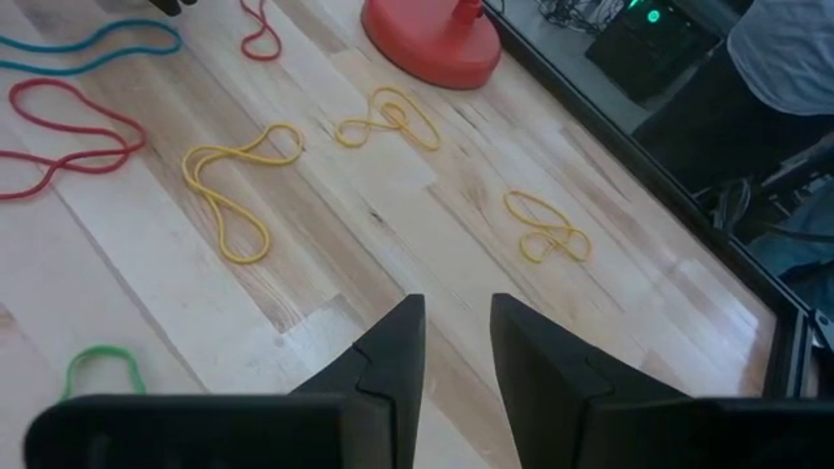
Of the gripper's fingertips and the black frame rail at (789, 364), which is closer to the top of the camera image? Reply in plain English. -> The gripper's fingertips are nearer the top of the camera image than the black frame rail at (789, 364).
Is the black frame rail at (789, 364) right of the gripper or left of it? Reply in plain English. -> In this image, the black frame rail at (789, 364) sits on the gripper's right.
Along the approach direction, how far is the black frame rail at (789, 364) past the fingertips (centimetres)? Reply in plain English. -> The fingertips would draw even with the black frame rail at (789, 364) after a forward move of 22.4 centimetres.
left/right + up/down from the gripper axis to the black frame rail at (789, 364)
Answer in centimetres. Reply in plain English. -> The in-plane displacement from the gripper axis to the black frame rail at (789, 364) amounts to 32.8 centimetres right and 18.8 centimetres down.
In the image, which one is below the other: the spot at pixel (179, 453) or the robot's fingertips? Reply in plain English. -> In the image, the spot at pixel (179, 453) is below the robot's fingertips.
